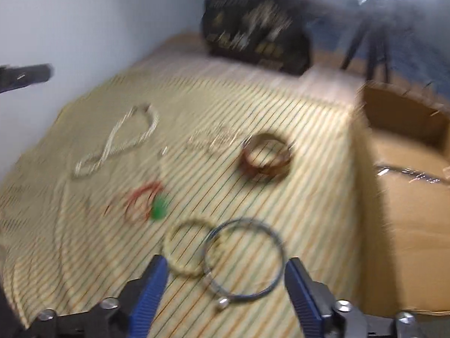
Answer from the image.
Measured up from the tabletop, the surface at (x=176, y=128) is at 0.000 m.
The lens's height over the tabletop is 0.185 m.
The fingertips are 0.059 m off the tabletop.
